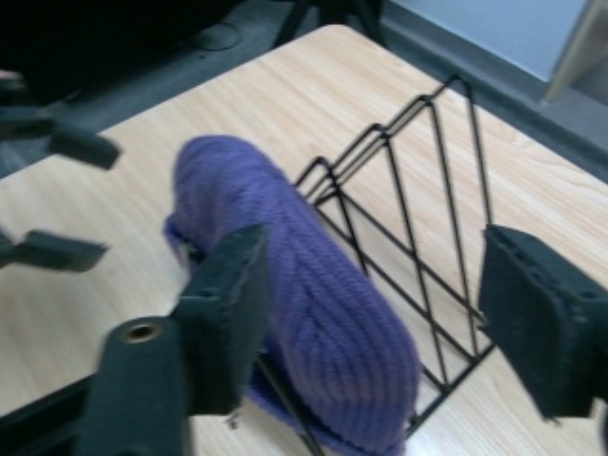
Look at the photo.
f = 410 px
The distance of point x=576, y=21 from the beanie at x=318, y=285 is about 137 centimeters.
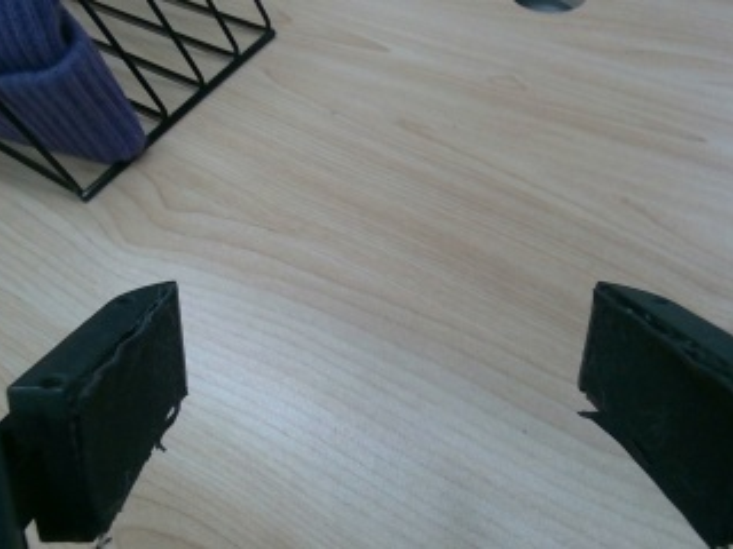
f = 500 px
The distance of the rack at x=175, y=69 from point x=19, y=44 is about 11 centimeters.
